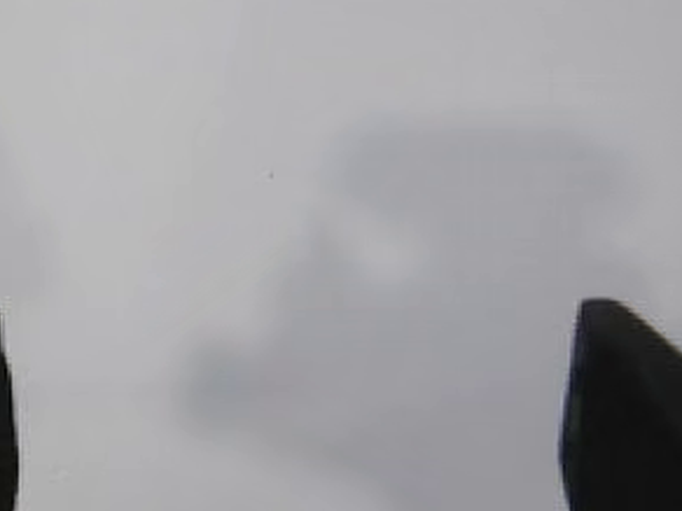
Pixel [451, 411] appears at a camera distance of 371 mm.
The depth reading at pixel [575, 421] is 117 mm.
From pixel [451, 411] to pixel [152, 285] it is 105 mm.
